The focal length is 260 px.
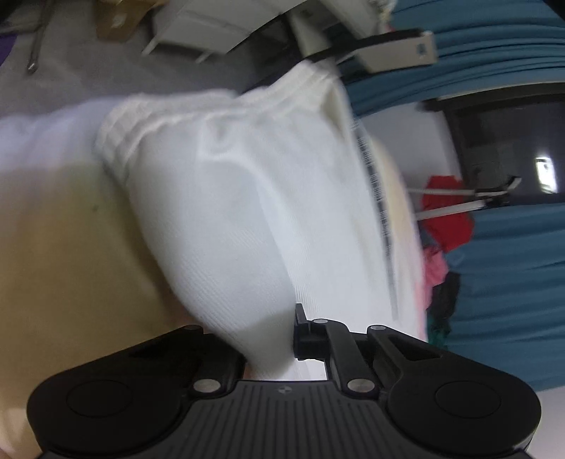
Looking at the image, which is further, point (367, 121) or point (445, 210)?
point (367, 121)

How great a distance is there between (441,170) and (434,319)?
109.0 cm

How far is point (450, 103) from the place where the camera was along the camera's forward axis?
156.1 cm

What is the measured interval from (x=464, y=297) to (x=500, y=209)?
0.773 meters

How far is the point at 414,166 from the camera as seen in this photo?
5.862ft

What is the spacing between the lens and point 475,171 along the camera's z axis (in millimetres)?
1599

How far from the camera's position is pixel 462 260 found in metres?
1.702

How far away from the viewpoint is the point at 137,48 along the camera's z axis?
2.565ft

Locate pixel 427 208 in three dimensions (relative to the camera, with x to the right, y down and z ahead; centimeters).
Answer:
(85.8, -23.8, 142.9)

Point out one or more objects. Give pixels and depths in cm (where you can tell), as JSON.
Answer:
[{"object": "metal rack", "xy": [454, 210], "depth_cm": 127.5}, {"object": "grey floor", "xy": [88, 71]}, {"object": "dark screen", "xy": [511, 141]}, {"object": "white garment", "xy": [247, 197]}]

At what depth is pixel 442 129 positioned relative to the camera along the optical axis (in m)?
1.602

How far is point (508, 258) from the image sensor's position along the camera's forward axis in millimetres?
1476

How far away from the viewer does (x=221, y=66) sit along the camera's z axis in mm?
1193

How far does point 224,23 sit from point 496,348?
2930 millimetres

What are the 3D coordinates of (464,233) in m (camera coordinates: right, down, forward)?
(1.093, -0.083, 1.351)

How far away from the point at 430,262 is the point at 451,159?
82.9cm

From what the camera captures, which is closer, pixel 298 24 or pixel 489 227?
pixel 298 24
